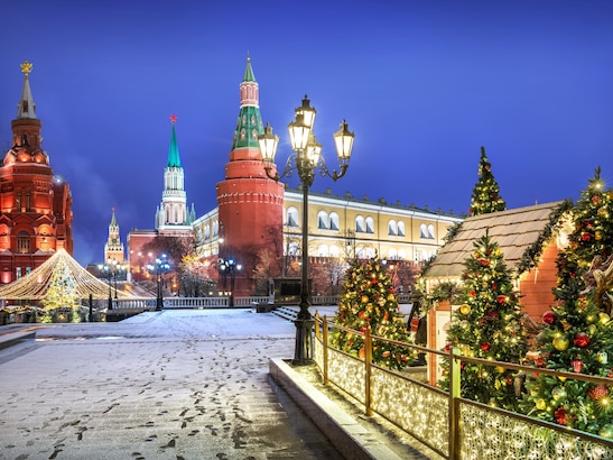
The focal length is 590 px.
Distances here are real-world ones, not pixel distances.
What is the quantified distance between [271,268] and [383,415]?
177ft

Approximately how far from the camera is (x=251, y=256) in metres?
59.5

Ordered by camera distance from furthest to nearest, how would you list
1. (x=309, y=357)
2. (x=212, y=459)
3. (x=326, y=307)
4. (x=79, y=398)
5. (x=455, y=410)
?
1. (x=326, y=307)
2. (x=309, y=357)
3. (x=79, y=398)
4. (x=212, y=459)
5. (x=455, y=410)

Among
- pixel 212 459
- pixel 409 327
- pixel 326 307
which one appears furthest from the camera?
pixel 326 307

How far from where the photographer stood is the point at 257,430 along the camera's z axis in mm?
7065

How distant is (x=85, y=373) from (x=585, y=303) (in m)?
9.91

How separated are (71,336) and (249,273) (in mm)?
38884

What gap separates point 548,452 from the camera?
145 inches

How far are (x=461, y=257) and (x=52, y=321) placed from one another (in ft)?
85.9

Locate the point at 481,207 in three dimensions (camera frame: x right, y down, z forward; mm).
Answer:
(4275, -561, 14370)

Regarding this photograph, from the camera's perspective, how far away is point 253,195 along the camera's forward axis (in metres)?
60.3

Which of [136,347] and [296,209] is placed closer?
[136,347]

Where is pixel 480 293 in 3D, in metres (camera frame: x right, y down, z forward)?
(2.07, 0.75, 7.00)

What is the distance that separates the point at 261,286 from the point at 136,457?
2021 inches

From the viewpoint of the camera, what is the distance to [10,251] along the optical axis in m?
66.7

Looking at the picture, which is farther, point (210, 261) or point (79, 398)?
point (210, 261)

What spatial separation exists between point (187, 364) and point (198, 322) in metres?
13.6

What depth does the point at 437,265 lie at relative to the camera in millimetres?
10479

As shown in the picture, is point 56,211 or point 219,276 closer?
point 219,276

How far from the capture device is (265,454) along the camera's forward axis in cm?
607

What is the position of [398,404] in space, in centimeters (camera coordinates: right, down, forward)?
(89, 169, 572)

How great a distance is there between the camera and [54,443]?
6522 mm

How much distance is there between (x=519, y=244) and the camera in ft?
30.0
